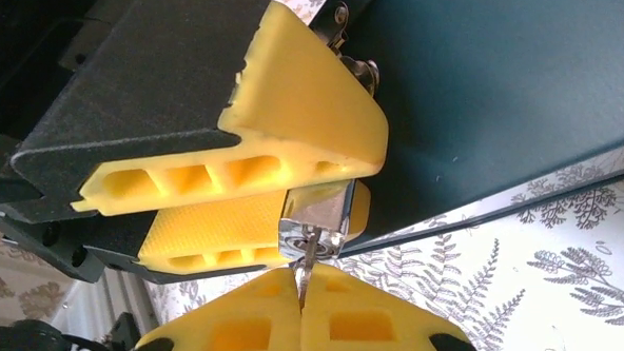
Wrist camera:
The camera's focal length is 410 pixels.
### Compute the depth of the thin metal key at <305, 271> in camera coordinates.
8.9 cm

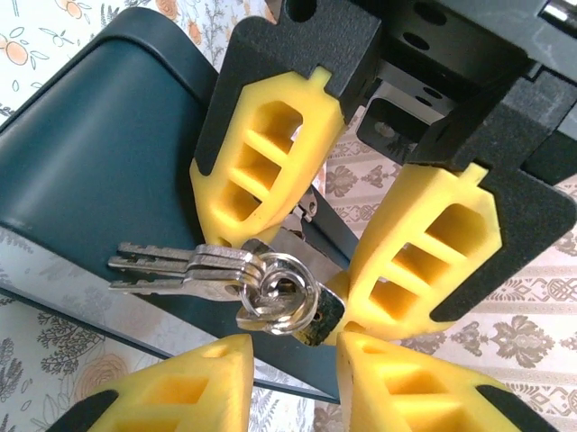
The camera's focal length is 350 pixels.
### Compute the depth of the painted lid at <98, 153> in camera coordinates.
8.2 cm

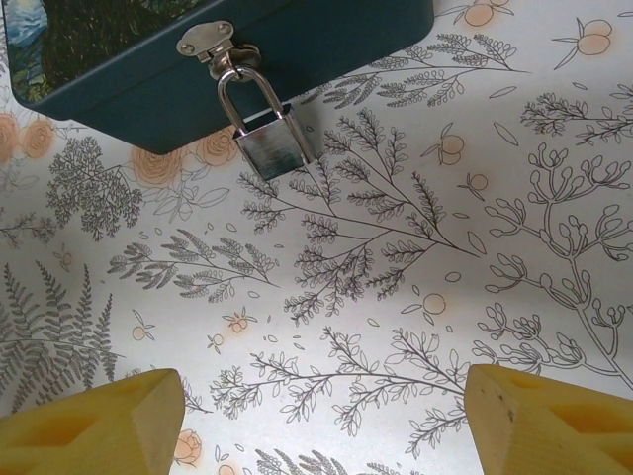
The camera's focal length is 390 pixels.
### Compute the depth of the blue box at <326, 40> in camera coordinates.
16.1 cm

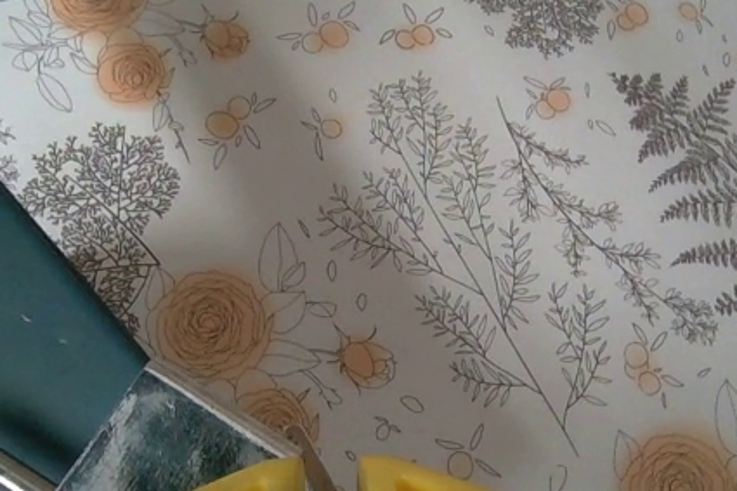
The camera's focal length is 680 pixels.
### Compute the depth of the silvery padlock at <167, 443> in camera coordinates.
9.6 cm

